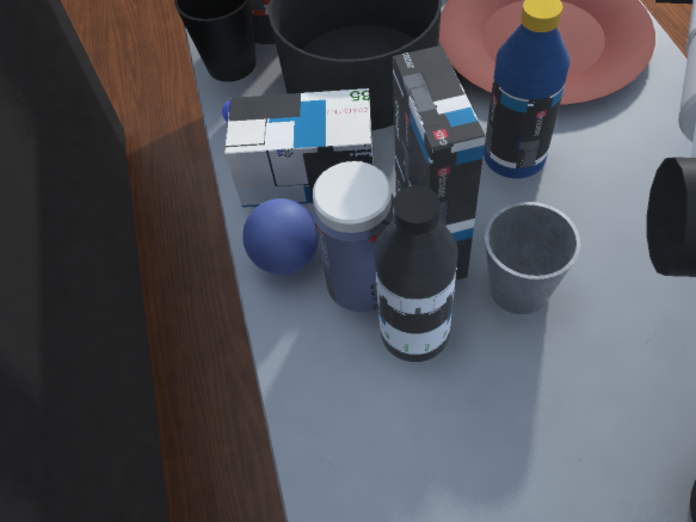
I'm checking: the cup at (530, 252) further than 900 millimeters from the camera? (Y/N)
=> N
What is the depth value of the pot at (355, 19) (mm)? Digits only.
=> 793
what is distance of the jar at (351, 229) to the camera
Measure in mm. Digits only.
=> 498
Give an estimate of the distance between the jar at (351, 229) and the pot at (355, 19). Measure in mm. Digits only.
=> 389
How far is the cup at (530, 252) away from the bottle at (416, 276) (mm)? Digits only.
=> 173
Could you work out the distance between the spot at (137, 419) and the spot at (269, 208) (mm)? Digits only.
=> 739
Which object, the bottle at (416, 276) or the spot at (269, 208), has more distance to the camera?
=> spot at (269, 208)
